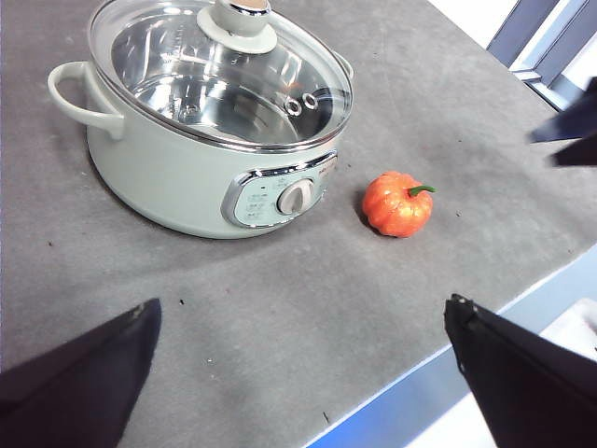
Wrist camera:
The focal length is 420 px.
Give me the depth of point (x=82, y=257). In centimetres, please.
37.7

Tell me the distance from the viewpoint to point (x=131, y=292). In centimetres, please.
37.0

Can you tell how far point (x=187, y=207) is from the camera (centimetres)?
37.2

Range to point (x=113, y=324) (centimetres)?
11.0

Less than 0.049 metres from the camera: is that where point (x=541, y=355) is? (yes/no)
No

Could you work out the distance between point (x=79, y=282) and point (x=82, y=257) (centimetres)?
2.6

